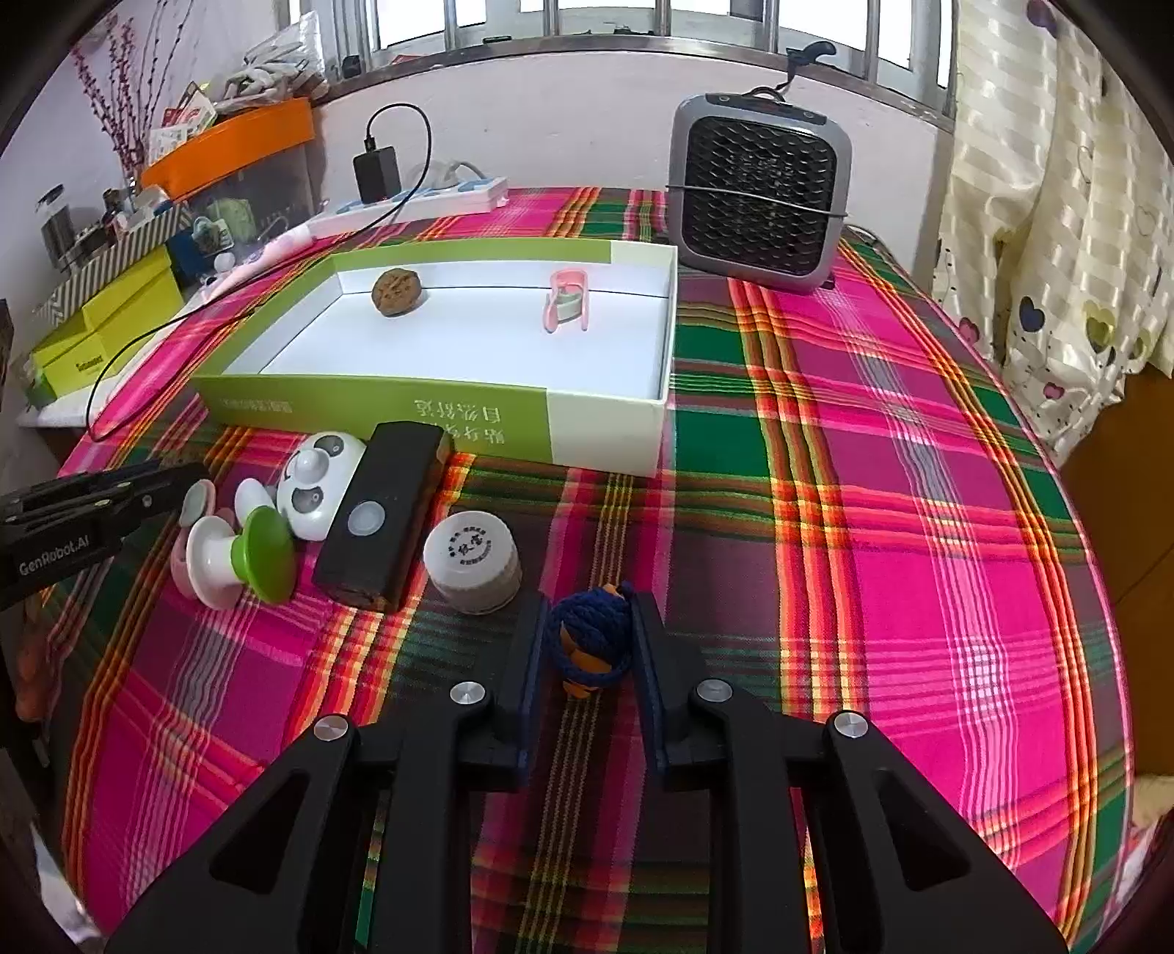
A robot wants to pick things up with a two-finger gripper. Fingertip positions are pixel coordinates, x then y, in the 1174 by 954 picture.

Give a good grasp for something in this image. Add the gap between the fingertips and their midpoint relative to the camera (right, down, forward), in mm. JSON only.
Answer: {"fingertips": [[473, 667], [481, 494]], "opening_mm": 61, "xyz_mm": [-33, 24, 134]}

